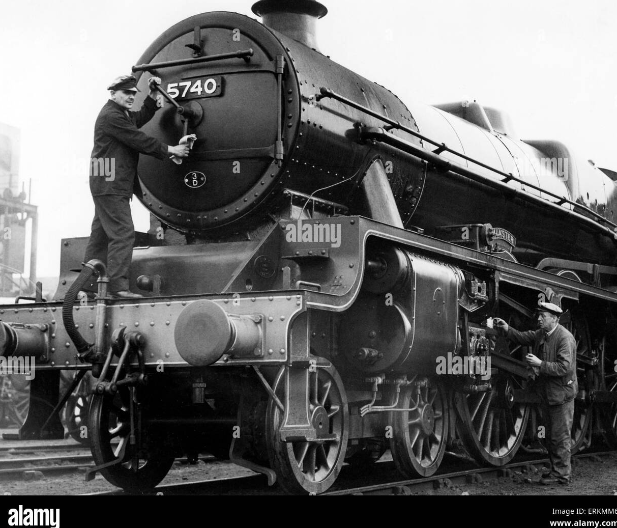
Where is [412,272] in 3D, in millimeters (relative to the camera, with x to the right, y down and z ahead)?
(706, 58, 5880)

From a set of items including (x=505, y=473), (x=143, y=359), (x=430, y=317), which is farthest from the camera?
(x=505, y=473)

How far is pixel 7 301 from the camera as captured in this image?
18088 mm

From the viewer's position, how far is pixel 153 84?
5.92 m

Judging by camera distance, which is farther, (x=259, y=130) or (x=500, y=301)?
(x=500, y=301)

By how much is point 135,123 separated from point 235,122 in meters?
0.72

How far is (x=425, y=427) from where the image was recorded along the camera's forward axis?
662 cm

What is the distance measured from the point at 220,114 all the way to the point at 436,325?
2130 millimetres

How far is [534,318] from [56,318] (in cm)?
472

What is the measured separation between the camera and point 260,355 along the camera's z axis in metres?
4.90

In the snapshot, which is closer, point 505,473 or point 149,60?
point 149,60

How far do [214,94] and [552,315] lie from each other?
3629 mm

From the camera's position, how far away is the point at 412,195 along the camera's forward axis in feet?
23.2

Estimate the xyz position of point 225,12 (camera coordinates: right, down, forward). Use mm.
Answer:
(-589, -1771, 6127)

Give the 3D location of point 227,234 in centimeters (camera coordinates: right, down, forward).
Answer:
(-57, -20, 612)

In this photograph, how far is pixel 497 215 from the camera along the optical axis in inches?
327

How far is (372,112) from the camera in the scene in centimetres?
632

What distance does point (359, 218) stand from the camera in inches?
209

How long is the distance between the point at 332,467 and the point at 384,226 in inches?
63.2

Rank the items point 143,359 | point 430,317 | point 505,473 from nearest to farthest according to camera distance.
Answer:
point 143,359, point 430,317, point 505,473

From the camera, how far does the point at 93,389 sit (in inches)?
205

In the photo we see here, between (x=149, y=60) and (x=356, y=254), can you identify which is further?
(x=149, y=60)
